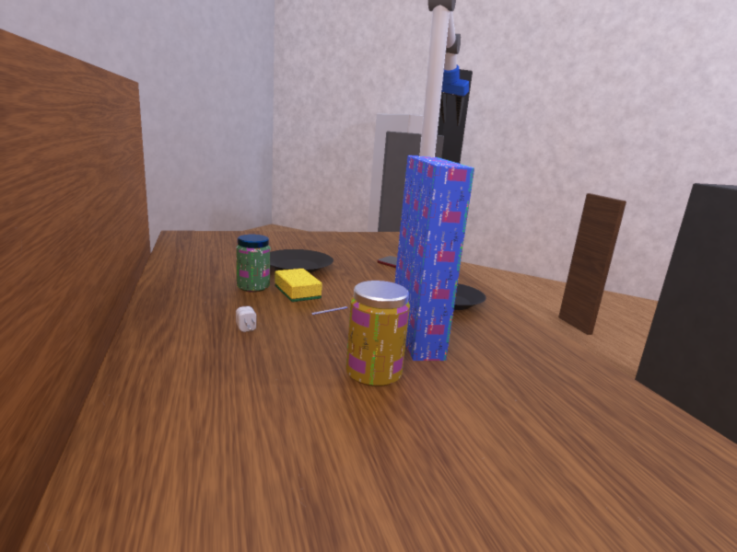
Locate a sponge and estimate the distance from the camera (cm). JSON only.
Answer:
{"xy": [298, 284], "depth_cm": 91.8}

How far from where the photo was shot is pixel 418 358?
72.7 centimetres

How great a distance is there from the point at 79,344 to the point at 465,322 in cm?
65.0

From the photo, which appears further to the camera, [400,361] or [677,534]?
[400,361]

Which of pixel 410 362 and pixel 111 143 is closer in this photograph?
pixel 410 362

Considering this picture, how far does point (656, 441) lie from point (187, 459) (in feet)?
1.847

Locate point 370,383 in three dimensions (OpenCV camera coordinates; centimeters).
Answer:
(0.3, 15.0, 63.9)

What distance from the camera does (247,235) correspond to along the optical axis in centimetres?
95.7

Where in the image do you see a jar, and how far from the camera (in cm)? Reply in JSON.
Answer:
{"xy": [252, 262], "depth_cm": 92.9}

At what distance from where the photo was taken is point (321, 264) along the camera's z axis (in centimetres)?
115.2

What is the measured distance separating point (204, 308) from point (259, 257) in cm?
15.0

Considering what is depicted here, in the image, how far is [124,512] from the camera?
1.358ft

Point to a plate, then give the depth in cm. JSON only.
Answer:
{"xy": [299, 259], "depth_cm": 118.7}

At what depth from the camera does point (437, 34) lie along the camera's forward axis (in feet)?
3.760

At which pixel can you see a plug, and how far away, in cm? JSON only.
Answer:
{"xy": [246, 318], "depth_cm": 77.0}

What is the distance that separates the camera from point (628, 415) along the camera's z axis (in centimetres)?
62.9

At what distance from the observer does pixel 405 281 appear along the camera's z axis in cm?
79.0

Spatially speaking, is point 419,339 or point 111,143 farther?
point 111,143

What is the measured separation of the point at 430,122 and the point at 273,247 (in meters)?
0.552

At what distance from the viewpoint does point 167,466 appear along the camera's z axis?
47.1 centimetres

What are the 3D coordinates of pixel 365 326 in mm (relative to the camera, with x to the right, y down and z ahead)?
(-4, 68, 617)
